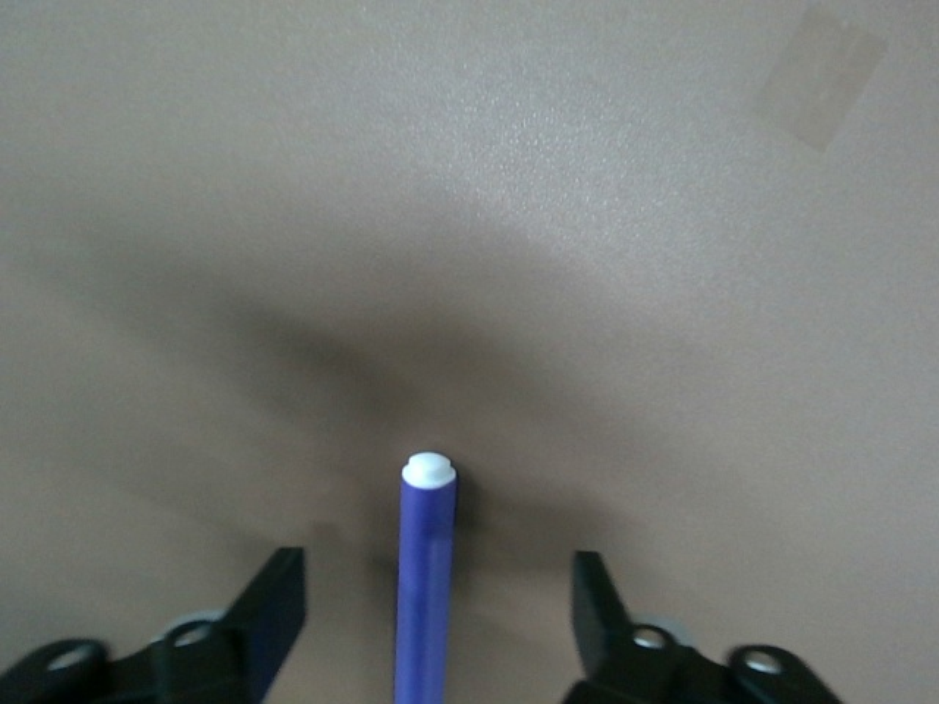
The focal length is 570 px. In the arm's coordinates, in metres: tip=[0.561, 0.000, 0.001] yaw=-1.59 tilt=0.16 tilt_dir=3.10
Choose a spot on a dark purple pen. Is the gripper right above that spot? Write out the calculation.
Dark purple pen: at (427, 578)
Going straight down, the gripper lands at: (438, 573)
Gap right in the picture ≈ -0.002 m
Gap up in the picture ≈ 0.004 m
Picture right, in the arm's axes = (cos(yaw), sin(yaw)) = (cos(-1.59), sin(-1.59)) = (-0.019, -1.000)
Picture up, in the arm's axes = (-sin(yaw), cos(yaw)) = (1.000, -0.019)
Move = gap right * picture right + gap up * picture up = -0.002 * (-0.019, -1.000) + 0.004 * (1.000, -0.019) = (0.004, 0.002) m
Target = tip + move = (0.561, 0.000) + (0.004, 0.002) = (0.565, 0.002) m
Length of the move = sqrt(0.004^2 + 0.002^2) = 0.004 m
Lined up (within 0.02 m)? 0.004 < 0.02, so yes
